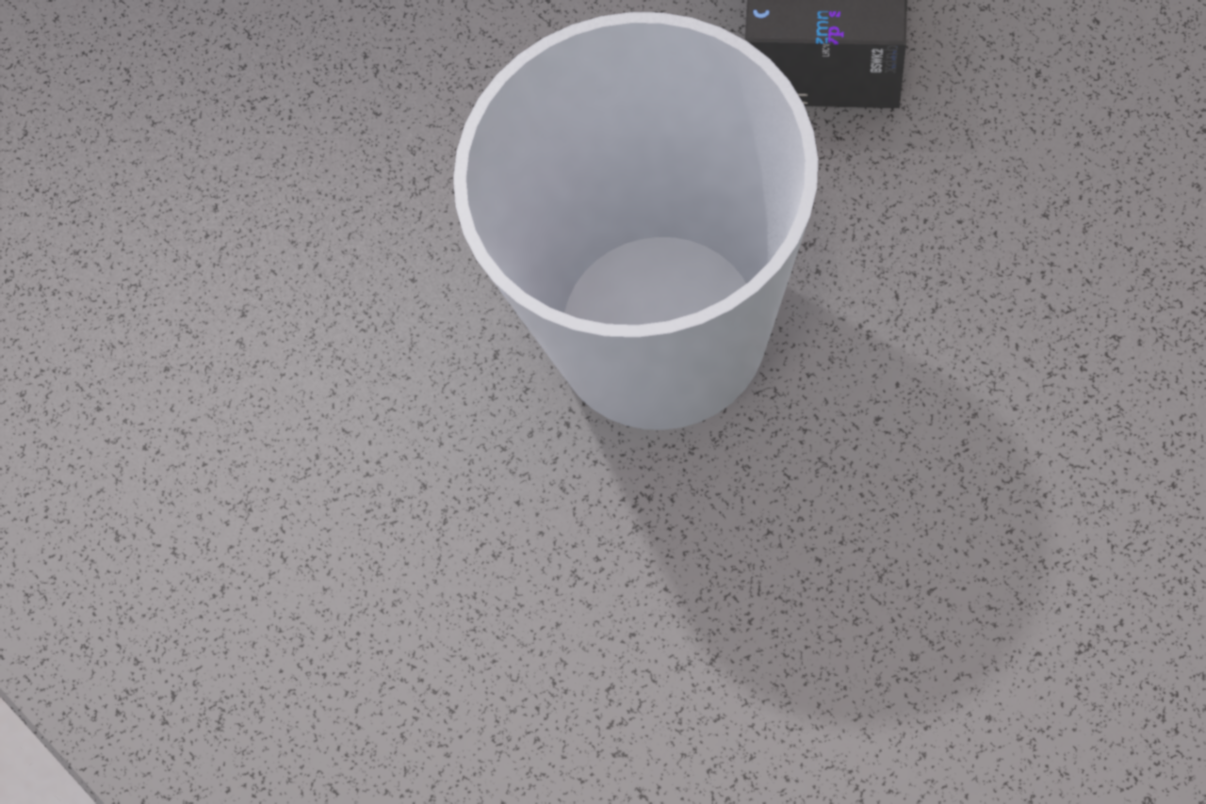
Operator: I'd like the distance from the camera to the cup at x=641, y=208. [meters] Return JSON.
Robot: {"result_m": 0.569}
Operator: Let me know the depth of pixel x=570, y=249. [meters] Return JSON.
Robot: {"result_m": 0.566}
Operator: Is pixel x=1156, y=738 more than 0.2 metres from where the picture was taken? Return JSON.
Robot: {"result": true}
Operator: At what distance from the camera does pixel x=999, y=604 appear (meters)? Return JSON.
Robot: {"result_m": 0.537}
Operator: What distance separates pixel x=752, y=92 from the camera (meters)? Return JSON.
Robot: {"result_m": 0.500}
